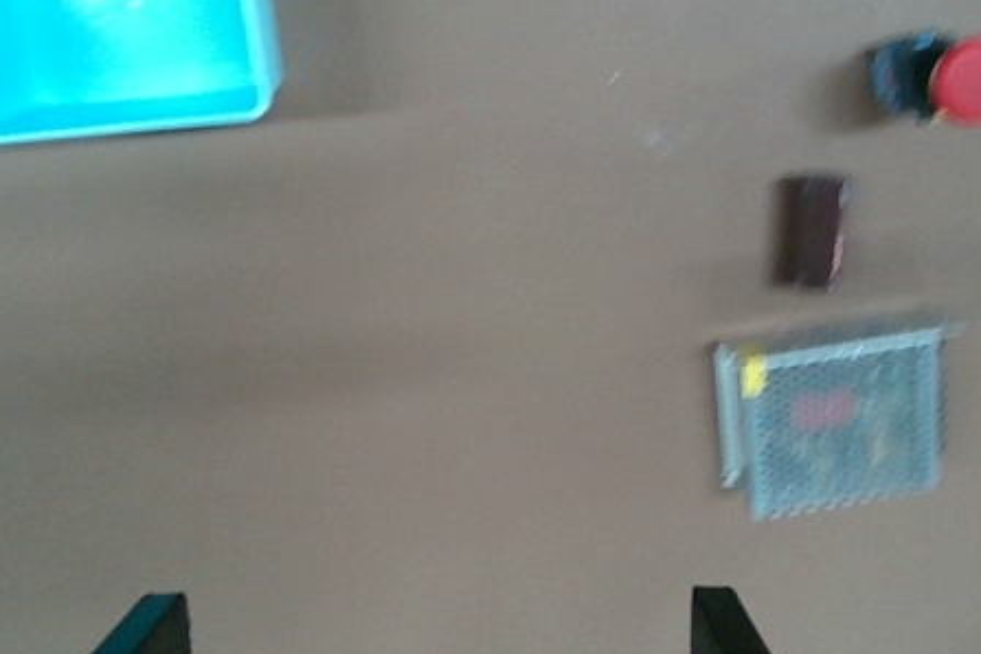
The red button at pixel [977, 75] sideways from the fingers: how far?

Right by 22.7 cm

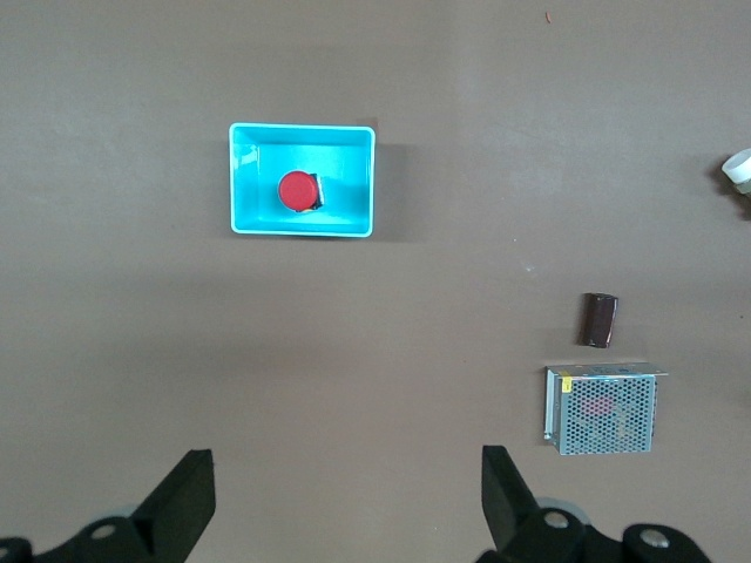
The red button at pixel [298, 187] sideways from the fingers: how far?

Left by 6.9 cm

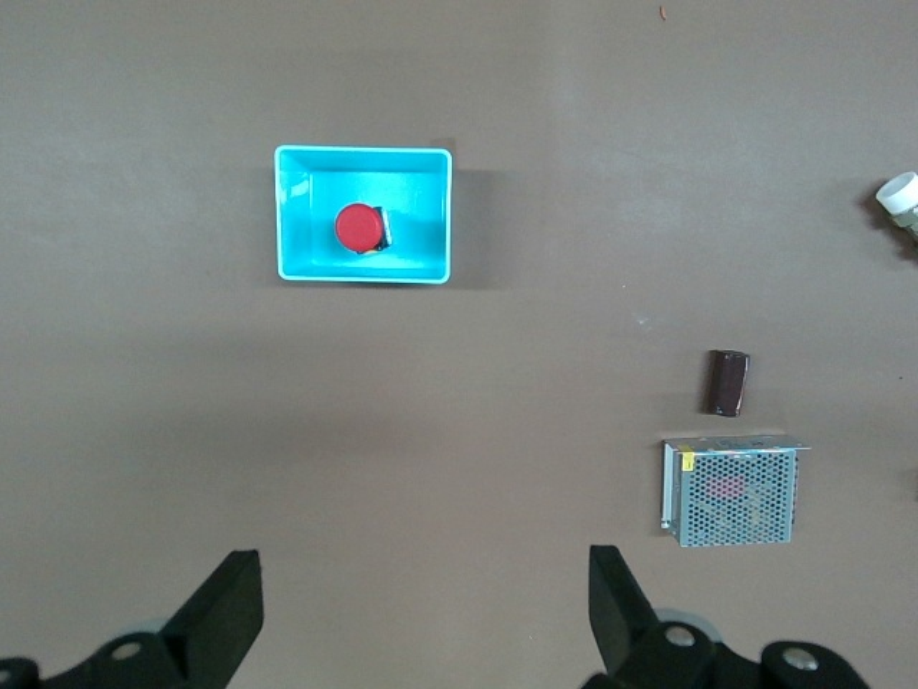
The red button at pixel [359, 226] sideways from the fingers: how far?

Left by 7.4 cm

